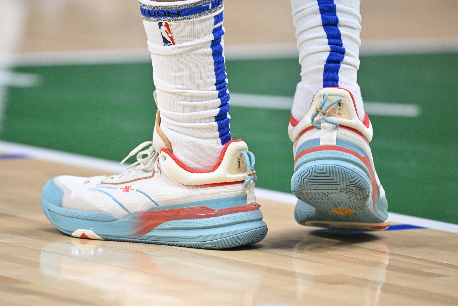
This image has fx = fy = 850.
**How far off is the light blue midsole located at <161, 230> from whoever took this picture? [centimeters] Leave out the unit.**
117.5

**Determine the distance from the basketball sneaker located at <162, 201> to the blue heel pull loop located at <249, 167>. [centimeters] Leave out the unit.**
12.9

